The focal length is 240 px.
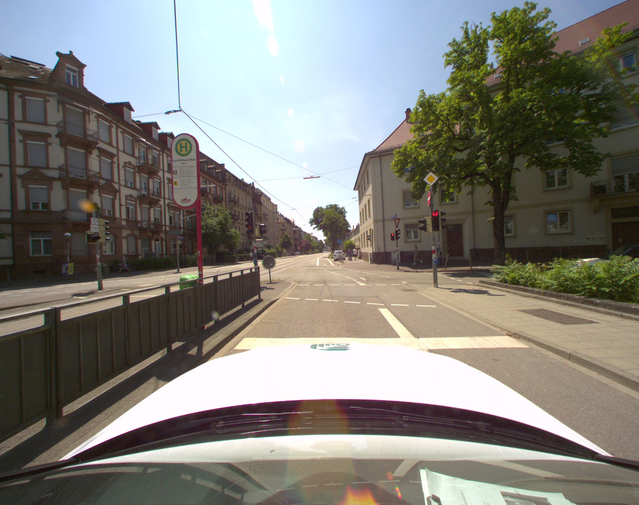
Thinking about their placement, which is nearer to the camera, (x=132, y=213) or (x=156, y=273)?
(x=156, y=273)

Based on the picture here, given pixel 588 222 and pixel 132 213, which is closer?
pixel 588 222

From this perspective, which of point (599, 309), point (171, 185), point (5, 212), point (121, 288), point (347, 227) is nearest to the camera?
point (171, 185)

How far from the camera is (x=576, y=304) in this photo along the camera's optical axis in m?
5.51

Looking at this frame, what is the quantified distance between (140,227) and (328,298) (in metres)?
29.7

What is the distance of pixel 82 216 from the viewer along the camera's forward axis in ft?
74.7

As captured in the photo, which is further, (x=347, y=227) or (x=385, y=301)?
(x=347, y=227)

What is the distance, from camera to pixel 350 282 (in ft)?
38.6

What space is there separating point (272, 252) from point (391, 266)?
47.4 metres

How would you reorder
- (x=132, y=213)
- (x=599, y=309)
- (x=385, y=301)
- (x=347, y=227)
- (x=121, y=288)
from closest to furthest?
(x=599, y=309)
(x=385, y=301)
(x=121, y=288)
(x=132, y=213)
(x=347, y=227)

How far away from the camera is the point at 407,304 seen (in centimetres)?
684

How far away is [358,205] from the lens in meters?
35.0

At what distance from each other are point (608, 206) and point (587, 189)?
1.49 meters

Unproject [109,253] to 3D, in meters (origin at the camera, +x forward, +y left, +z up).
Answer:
(25.41, 21.20, -0.04)

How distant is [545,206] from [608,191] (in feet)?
9.67

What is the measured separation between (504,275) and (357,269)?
12.6 meters

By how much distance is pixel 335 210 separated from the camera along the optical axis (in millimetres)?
63723

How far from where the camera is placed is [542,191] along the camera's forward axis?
55.0ft

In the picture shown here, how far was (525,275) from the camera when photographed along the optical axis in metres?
7.54

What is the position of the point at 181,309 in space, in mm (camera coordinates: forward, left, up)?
(3942, 2162, -883)

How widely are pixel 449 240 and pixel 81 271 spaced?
32.5m

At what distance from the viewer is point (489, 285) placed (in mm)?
8733

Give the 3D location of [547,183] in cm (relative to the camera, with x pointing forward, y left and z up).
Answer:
(1679, -1614, 484)
